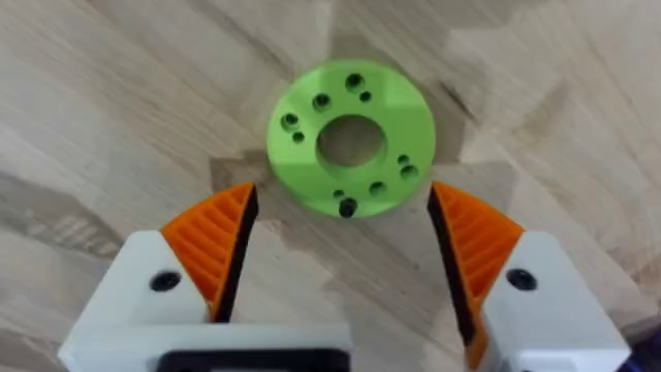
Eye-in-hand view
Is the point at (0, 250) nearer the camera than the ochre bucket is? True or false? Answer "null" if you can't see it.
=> null
depth of the point at (35, 126)
Give it in inches. Answer in a sentence.
=> The point at (35, 126) lies at roughly 8.3 in from the camera.
In this image, is the point at (522, 54) over 10 in away from the camera? True or false?
=> False
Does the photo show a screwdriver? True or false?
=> False
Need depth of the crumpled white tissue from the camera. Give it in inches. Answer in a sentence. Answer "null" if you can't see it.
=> null
Locate the lime-green disc and estimate the distance from the camera (inches). Answer "null" if you can't see it.
=> (350, 140), 8.3 in
